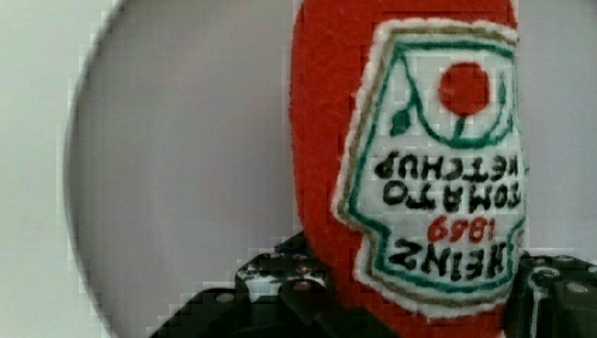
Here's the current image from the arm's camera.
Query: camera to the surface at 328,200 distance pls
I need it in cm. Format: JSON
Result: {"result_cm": 11.3}
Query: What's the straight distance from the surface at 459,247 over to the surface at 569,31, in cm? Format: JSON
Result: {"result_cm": 13.8}
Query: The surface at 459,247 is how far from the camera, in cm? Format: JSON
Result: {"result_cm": 11.0}
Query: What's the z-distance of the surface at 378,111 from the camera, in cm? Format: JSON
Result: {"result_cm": 10.4}
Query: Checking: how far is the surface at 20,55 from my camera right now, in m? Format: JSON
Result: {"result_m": 0.175}
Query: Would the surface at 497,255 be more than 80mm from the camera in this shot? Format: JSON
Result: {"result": true}
